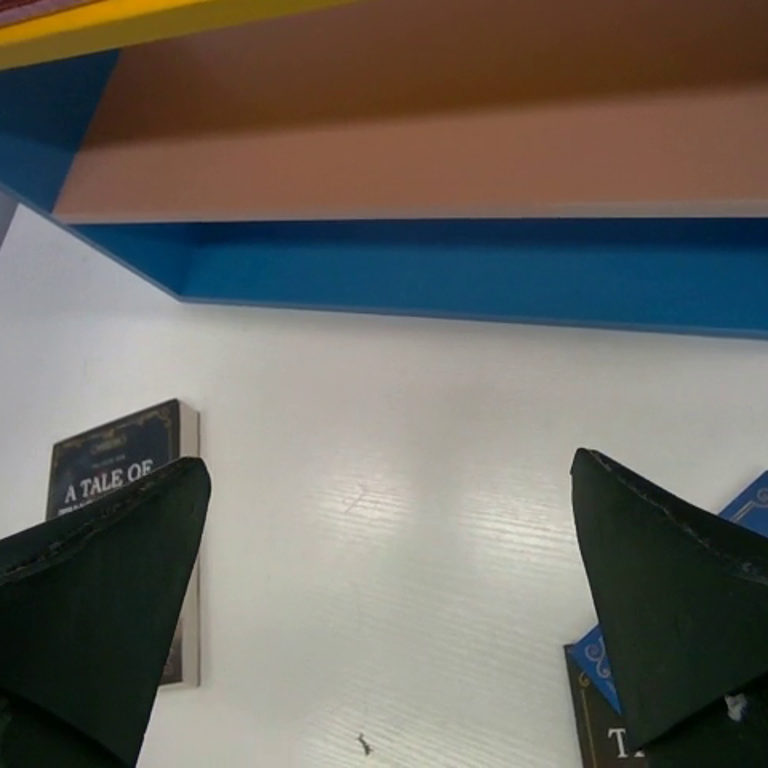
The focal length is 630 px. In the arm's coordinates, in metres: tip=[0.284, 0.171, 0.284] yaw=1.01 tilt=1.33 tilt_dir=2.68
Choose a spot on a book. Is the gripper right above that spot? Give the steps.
Book: at (112, 455)
Where the gripper would land: (579, 592)
Error right in the image ≈ -0.351 m
Error up in the image ≈ 0.123 m
Image right, in the arm's axes = (cos(yaw), sin(yaw)) = (cos(1.01), sin(1.01)) = (0.532, 0.847)
Image up, in the arm's axes = (-sin(yaw), cos(yaw)) = (-0.847, 0.532)
Move = error right * image right + error up * image up = -0.351 * (0.532, 0.847) + 0.123 * (-0.847, 0.532) = (-0.291, -0.232) m
Goal = tip + move = (0.284, 0.171) + (-0.291, -0.232) = (-0.007, -0.061) m
Length of the move = sqrt((-0.291)^2 + (-0.232)^2) = 0.372 m
Lined up (within 0.02 m)? 0.372 >= 0.02, so no
